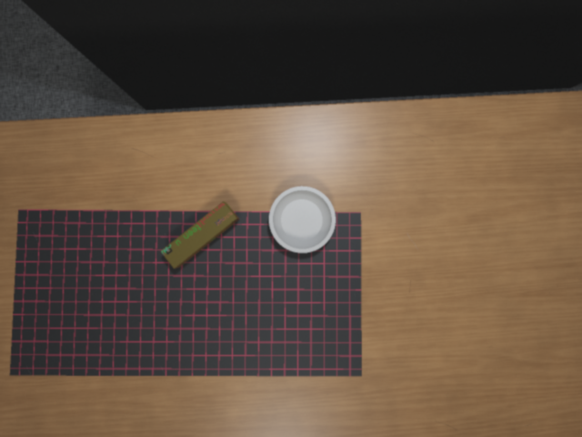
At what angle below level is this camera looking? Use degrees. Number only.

87

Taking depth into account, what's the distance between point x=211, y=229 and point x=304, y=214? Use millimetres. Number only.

114

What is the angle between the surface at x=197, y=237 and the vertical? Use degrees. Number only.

90

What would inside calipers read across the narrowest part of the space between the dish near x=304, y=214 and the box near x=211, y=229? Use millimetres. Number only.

38

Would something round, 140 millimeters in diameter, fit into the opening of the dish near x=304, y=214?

No

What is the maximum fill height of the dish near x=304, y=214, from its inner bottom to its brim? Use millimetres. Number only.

16

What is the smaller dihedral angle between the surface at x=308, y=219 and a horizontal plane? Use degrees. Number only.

0

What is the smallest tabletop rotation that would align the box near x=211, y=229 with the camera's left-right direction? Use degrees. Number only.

39

